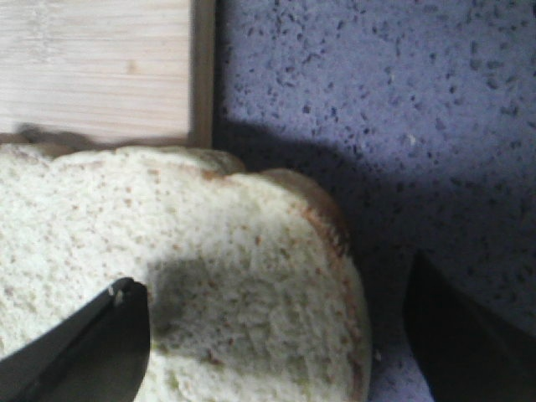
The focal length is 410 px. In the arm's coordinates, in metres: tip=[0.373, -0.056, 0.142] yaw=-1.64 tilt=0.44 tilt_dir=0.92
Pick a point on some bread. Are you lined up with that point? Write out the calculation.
Bread: pixel (239, 253)
Going straight down, the gripper lands at: (276, 303)
Offset right in the image ≈ -0.011 m
Offset up in the image ≈ 0.014 m
Image right, in the arm's axes = (cos(yaw), sin(yaw)) = (cos(-1.64), sin(-1.64)) = (-0.069, -0.998)
Image up, in the arm's axes = (-sin(yaw), cos(yaw)) = (0.998, -0.069)
Move = offset right × image right + offset up × image up = -0.011 × (-0.069, -0.998) + 0.014 × (0.998, -0.069) = (0.015, 0.010) m
Target = tip + move = (0.373, -0.056) + (0.015, 0.010) = (0.388, -0.046) m
Distance to move = √(0.015² + 0.010²) = 0.018 m
Lined up (within 0.02 m)? 0.018 < 0.02, so yes
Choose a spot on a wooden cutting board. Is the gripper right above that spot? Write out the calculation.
Wooden cutting board: pixel (114, 73)
Going straight down, the gripper lands at: (276, 303)
Offset right in the image ≈ -0.063 m
Offset up in the image ≈ 0.071 m
Image right, in the arm's axes = (cos(yaw), sin(yaw)) = (cos(-1.64), sin(-1.64)) = (-0.069, -0.998)
Image up, in the arm's axes = (-sin(yaw), cos(yaw)) = (0.998, -0.069)
Move = offset right × image right + offset up × image up = -0.063 × (-0.069, -0.998) + 0.071 × (0.998, -0.069) = (0.075, 0.058) m
Target = tip + move = (0.373, -0.056) + (0.075, 0.058) = (0.448, 0.002) m
Distance to move = √(0.075² + 0.058²) = 0.095 m
Lined up (within 0.02 m)? 0.095 ≥ 0.02, so no
